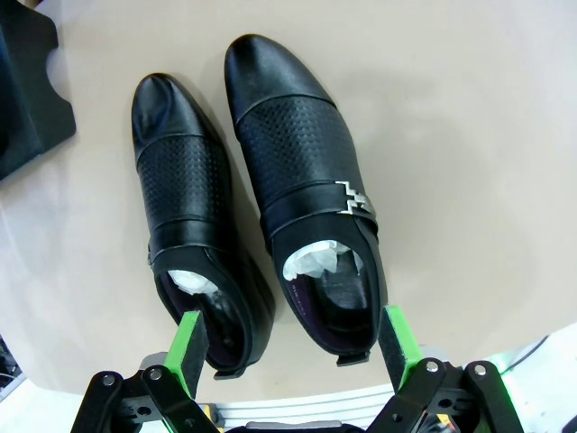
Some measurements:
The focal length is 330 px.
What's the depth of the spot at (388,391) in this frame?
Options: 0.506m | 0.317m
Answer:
0.506m
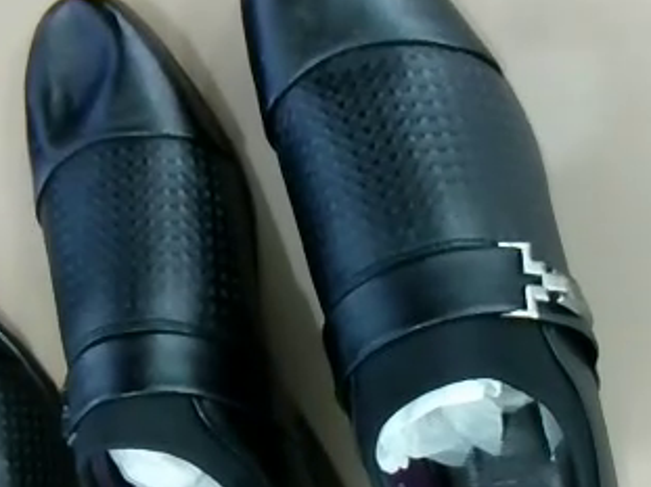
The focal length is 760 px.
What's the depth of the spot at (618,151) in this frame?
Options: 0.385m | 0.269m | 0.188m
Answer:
0.269m
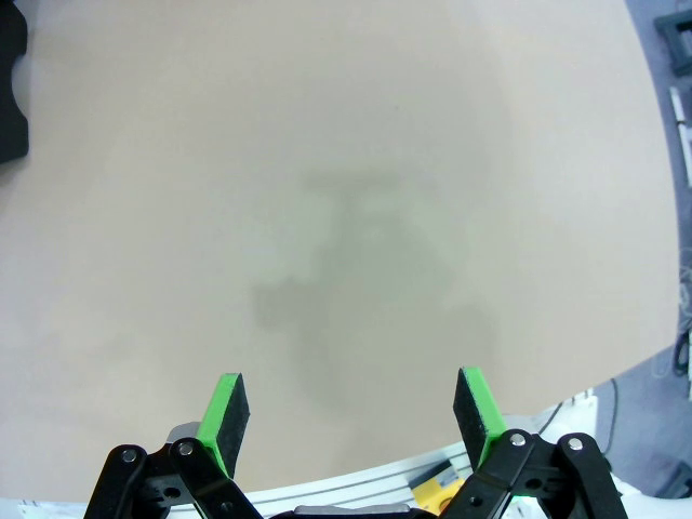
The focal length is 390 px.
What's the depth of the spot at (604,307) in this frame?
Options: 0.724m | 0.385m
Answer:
0.385m
